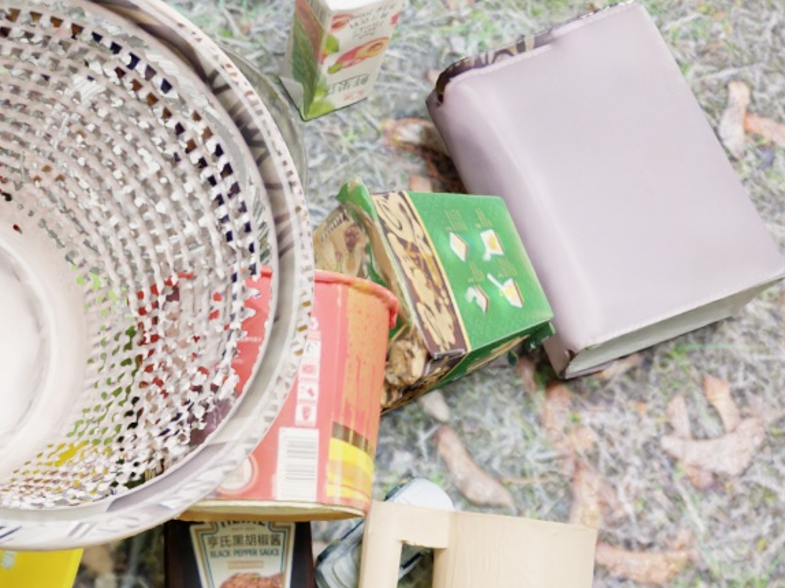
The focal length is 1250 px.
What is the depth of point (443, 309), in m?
0.67
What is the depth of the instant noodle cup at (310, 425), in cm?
62.0
